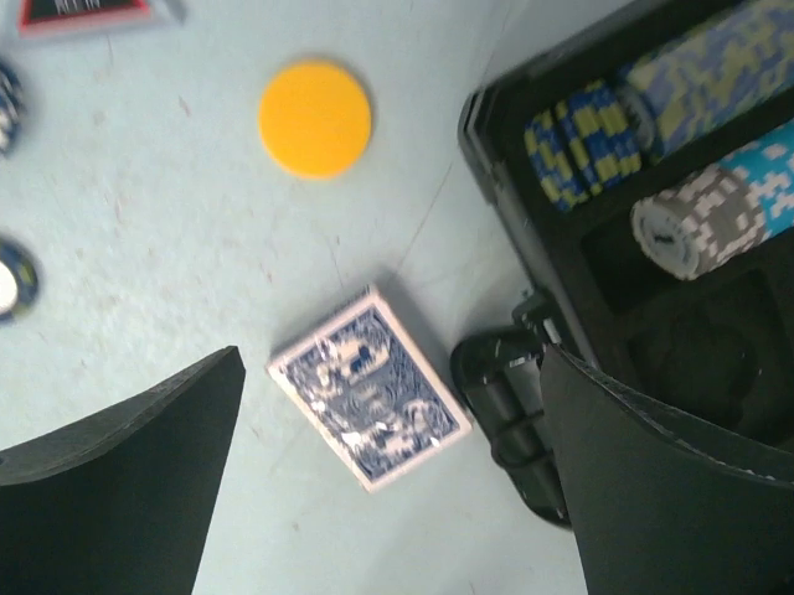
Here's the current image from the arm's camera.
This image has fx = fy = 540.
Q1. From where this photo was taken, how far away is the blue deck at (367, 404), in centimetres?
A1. Roughly 26.4 centimetres.

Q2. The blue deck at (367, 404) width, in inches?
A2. 2.6 inches, roughly.

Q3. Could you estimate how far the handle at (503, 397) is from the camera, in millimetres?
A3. 265 millimetres, roughly.

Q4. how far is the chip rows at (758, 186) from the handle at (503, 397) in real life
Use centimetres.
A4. Roughly 14.0 centimetres in a straight line.

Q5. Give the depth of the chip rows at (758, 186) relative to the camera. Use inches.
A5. Roughly 7.9 inches from the viewpoint.

